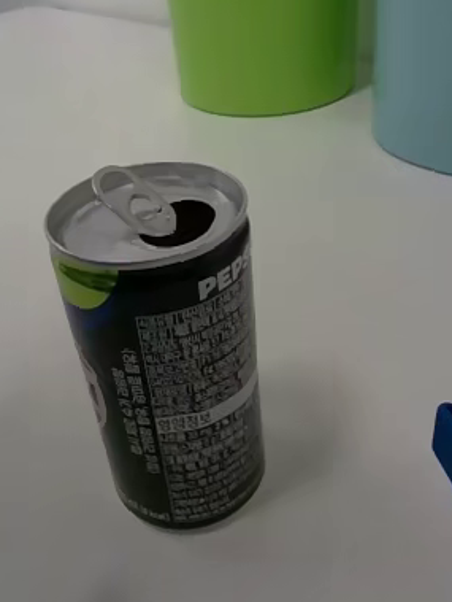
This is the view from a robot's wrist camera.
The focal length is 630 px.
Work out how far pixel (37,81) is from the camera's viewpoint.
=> 60.7 centimetres
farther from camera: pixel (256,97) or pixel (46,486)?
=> pixel (256,97)
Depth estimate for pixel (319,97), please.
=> 48.1 centimetres
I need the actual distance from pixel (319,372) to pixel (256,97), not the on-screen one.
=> 28.4 centimetres
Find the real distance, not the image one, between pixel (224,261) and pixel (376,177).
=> 26.3 centimetres
